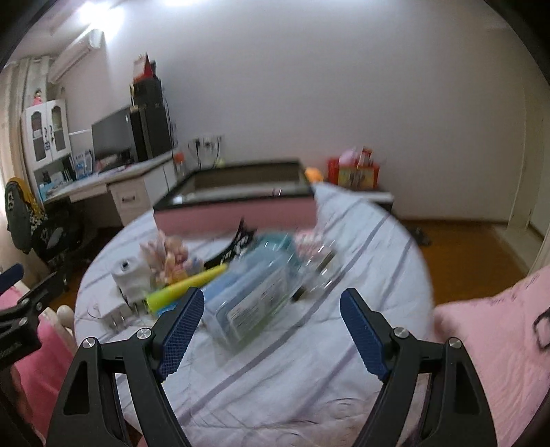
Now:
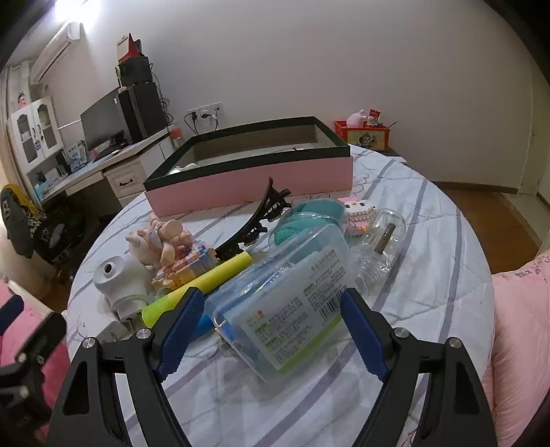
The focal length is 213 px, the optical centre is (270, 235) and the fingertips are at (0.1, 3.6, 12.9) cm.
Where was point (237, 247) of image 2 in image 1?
[219, 261]
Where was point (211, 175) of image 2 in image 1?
[206, 205]
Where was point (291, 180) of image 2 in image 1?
[267, 215]
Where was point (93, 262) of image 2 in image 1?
[103, 263]
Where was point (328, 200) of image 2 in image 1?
[284, 234]
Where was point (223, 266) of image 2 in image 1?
[209, 272]
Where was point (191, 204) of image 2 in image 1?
[189, 227]
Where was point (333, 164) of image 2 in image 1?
[299, 207]
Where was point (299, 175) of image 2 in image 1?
[273, 212]
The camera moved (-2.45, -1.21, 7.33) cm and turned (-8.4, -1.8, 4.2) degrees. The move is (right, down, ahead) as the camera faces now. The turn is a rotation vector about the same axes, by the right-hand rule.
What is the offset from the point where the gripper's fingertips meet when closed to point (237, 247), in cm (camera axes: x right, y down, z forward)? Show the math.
Same point in image 1: (219, 261)
Lens distortion: small
With the camera's turn undone = (219, 261) rotated by (8.4, 1.8, -4.2) degrees = (227, 233)
Disparity in y = 233 - 247 = -14 px
Pixels from centre = 233 - 235 = -2 px
Depth = (focal length * move down - pixels from centre * move ahead) / disparity = (213 * (-1.21) - (-2) * 7.33) / (-14) = (-257.73 - (-14.66)) / (-14) = -243.07 / (-14) = 17.4 cm
Right of the camera = (x - centre x) * depth / focal length = (237 - 270) * 17.4 / 213 = -2.7 cm
Down from the camera = (y - centre y) * depth / focal length = (247 - 235) * 17.4 / 213 = 1.0 cm
Offset = (right, down, depth) - fingertips = (-2.7, 1.0, 17.4) - (0.1, 3.6, 12.9) = (-2.8, -2.6, 4.5) cm
Between the fingers? no
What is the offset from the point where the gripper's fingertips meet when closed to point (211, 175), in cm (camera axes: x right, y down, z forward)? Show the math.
Same point in image 1: (206, 205)
Lens distortion: small
With the camera's turn undone = (206, 205) rotated by (8.4, 1.8, -4.2) degrees = (208, 177)
Disparity in x = 208 - 211 = -3 px, too small to triangulate
Estimated depth ~ 24.6 cm
Right of the camera ~ -7.3 cm
Down from the camera ~ -7.4 cm
Offset = (right, down, depth) - fingertips = (-7.3, -7.4, 24.6) - (0.1, 3.6, 12.9) = (-7.4, -11.0, 11.7) cm
Between the fingers? no
